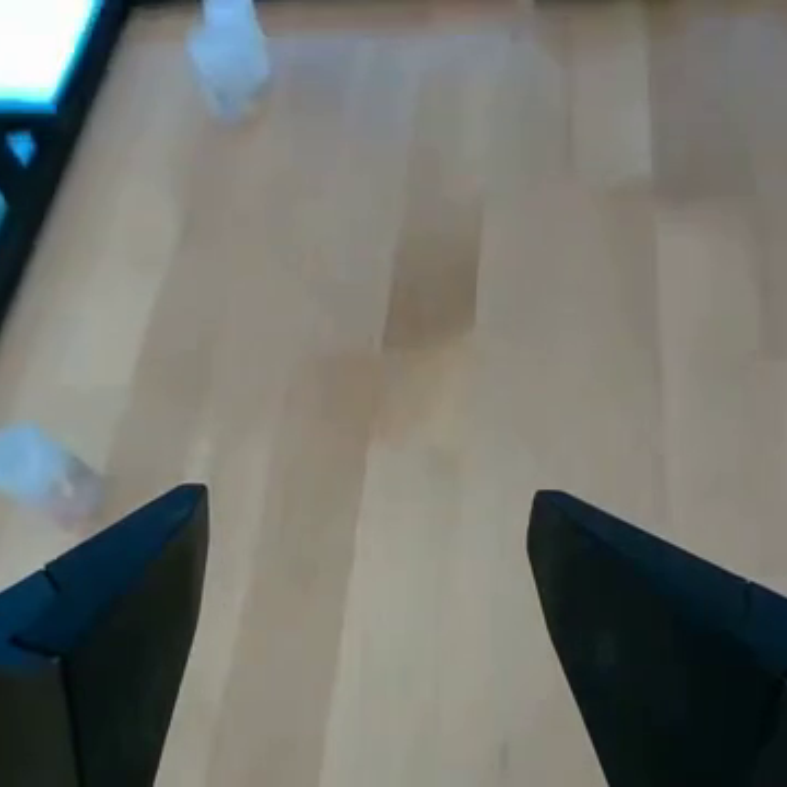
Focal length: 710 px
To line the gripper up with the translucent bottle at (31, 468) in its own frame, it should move 14 cm left and 9 cm down.
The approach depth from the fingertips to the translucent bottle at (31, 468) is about 20 cm.
